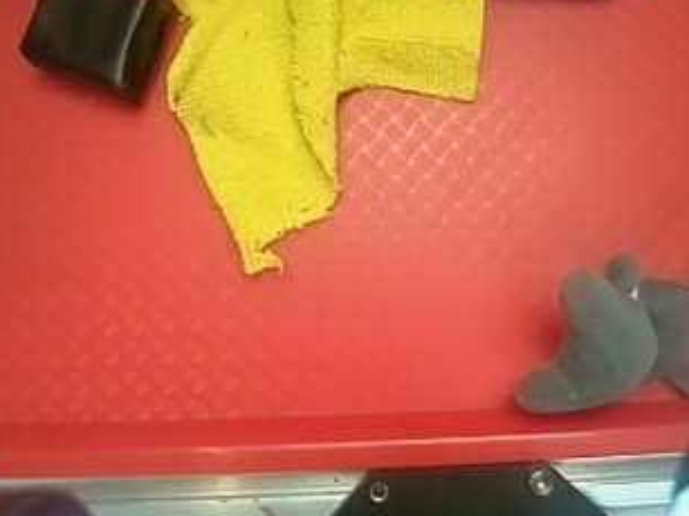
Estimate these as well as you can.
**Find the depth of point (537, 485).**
26.4 centimetres.

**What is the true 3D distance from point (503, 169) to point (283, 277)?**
9.4 centimetres.

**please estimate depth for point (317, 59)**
26.8 centimetres.

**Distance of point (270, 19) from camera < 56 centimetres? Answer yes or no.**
Yes.

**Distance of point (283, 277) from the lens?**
28.7 centimetres.

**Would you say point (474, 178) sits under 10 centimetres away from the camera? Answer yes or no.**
No.

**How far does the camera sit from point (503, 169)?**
28.5 centimetres.

